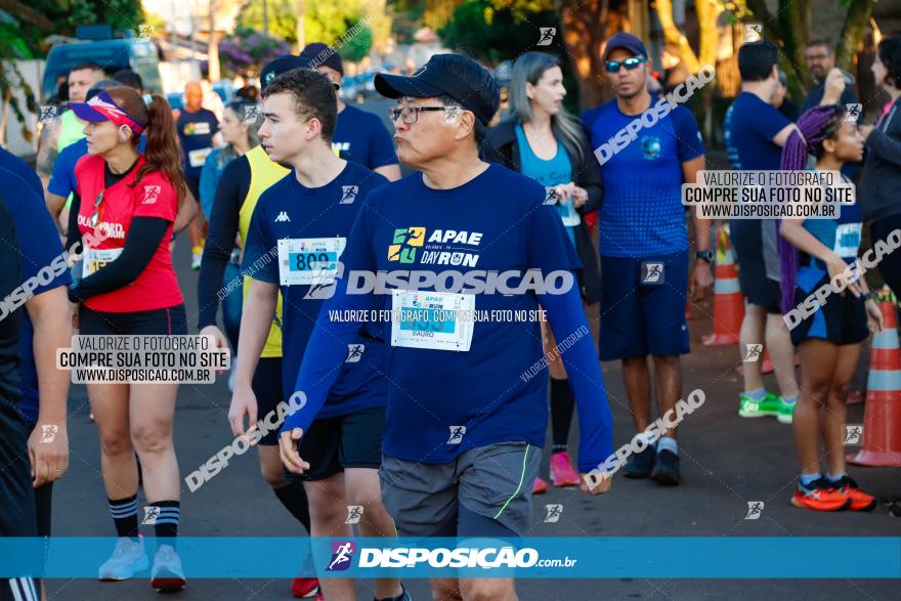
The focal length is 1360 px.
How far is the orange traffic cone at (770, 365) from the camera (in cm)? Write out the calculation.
Endpoints: (761, 362), (797, 362)
True span ≈ 25.3 cm
Span in the image = 797 − 761 = 36 px
Distance = focal length × true span / span in the image = 1360 × 25.3 / 36 = 955.8 cm
